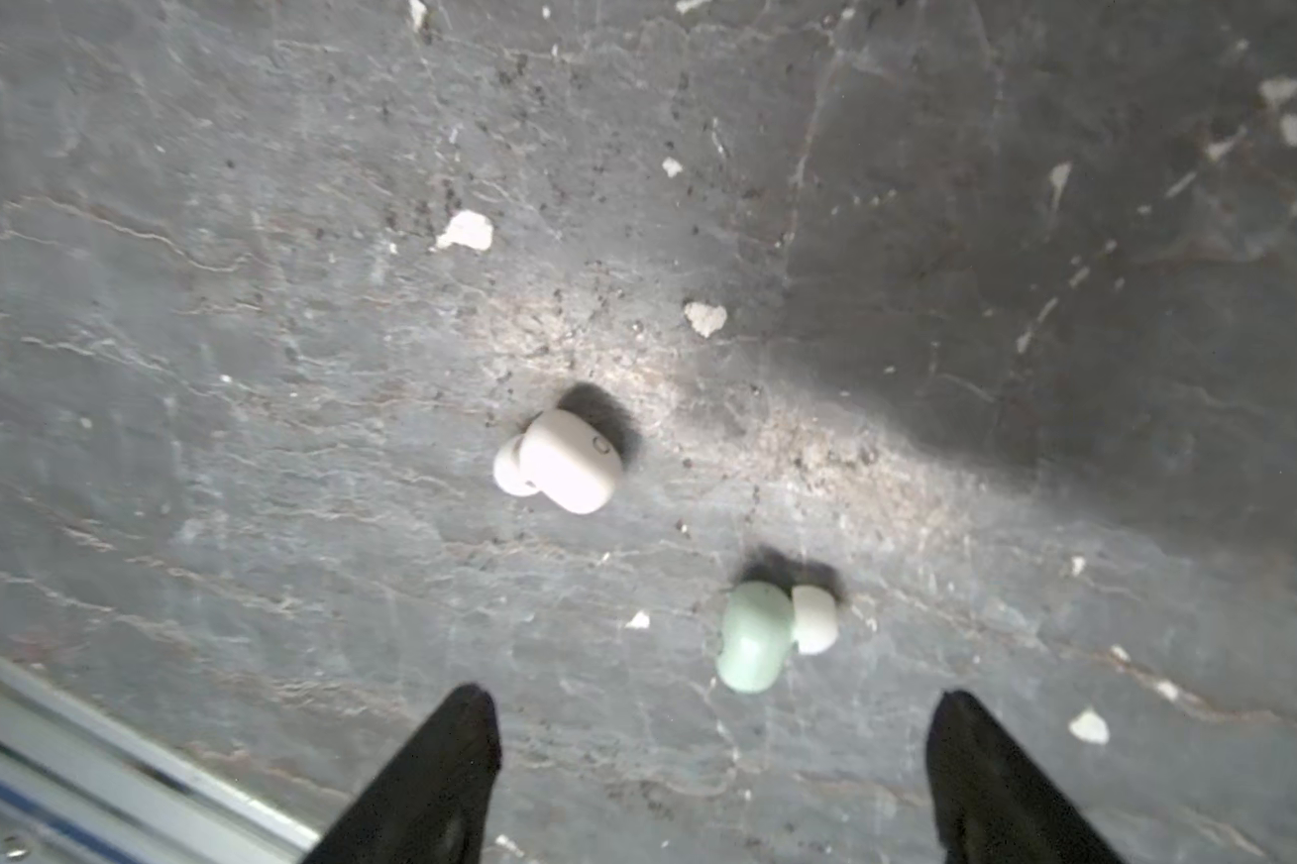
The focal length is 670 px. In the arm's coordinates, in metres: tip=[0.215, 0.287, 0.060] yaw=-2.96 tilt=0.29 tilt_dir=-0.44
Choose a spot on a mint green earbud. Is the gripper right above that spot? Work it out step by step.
Mint green earbud: at (757, 634)
Spot straight below the gripper: (765, 524)
Offset right in the picture ≈ 0.001 m
Offset up in the picture ≈ -0.015 m
Picture right, in the arm's axes = (cos(yaw), sin(yaw)) = (cos(-2.96), sin(-2.96)) = (-0.984, -0.181)
Picture up, in the arm's axes = (-sin(yaw), cos(yaw)) = (0.181, -0.984)
Move = offset right · picture right + offset up · picture up = 0.001 · (-0.984, -0.181) + (-0.015) · (0.181, -0.984) = (-0.004, 0.015) m
Target = tip + move = (0.215, 0.287) + (-0.004, 0.015) = (0.211, 0.302) m
Distance to move = √((-0.004)² + 0.015²) = 0.016 m
Lined up (within 0.02 m)? 0.016 < 0.02, so yes
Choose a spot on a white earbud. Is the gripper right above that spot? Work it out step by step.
White earbud: at (566, 461)
Spot straight below the gripper: (765, 524)
Offset right in the picture ≈ -0.038 m
Offset up in the picture ≈ 0.017 m
Picture right, in the arm's axes = (cos(yaw), sin(yaw)) = (cos(-2.96), sin(-2.96)) = (-0.984, -0.181)
Picture up, in the arm's axes = (-sin(yaw), cos(yaw)) = (0.181, -0.984)
Move = offset right · picture right + offset up · picture up = -0.038 · (-0.984, -0.181) + 0.017 · (0.181, -0.984) = (0.040, -0.010) m
Target = tip + move = (0.215, 0.287) + (0.040, -0.010) = (0.255, 0.277) m
Distance to move = √(0.040² + (-0.010)²) = 0.041 m
Lined up (within 0.02 m)? 0.041 ≥ 0.02, so no
